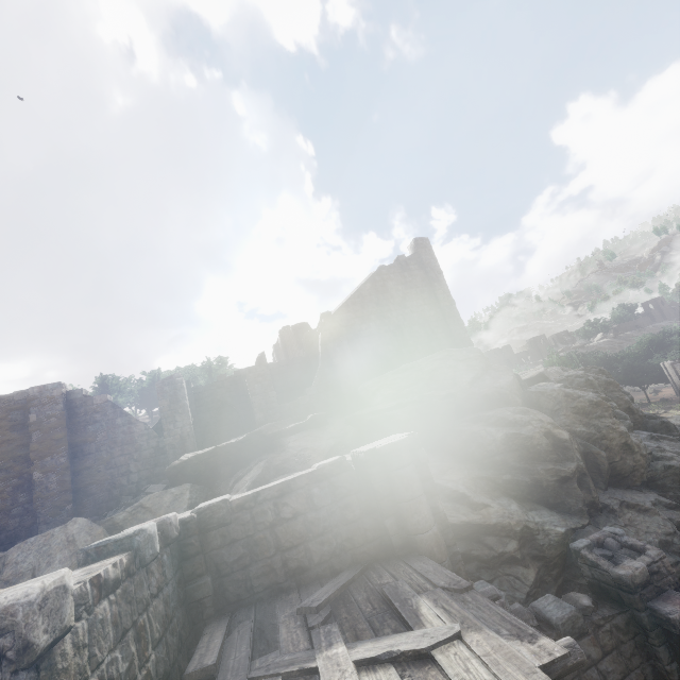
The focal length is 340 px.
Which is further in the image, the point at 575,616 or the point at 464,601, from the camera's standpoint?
the point at 575,616

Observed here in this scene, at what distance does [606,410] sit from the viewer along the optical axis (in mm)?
15578

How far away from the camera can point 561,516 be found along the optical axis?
37.9 ft

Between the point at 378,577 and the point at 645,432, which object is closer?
the point at 378,577

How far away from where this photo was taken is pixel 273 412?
63.1ft

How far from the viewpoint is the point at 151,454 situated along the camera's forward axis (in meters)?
17.2

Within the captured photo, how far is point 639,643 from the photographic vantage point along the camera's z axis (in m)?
7.31

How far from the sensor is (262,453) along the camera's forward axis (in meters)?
16.2

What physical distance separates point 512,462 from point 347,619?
10.4 meters

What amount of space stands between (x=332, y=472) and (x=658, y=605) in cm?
744

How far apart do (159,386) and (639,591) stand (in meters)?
19.5

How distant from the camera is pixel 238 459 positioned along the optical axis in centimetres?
1550

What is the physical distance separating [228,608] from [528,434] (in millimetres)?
11494

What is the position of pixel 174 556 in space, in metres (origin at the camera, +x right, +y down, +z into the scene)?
(-2.77, 3.63, 5.70)

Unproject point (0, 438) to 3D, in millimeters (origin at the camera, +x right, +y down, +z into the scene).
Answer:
(-15663, 4535, 15688)

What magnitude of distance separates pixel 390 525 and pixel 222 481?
33.4ft

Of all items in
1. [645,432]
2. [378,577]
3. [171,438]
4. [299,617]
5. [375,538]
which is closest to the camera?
[299,617]

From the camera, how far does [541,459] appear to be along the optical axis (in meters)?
12.8

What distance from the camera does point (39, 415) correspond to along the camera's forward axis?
16.2 m

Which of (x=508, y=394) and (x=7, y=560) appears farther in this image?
(x=508, y=394)

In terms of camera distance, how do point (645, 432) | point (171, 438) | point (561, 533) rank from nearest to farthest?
point (561, 533) < point (171, 438) < point (645, 432)

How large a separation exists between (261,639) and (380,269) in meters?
22.8

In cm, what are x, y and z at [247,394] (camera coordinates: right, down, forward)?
(-657, 387, 2402)
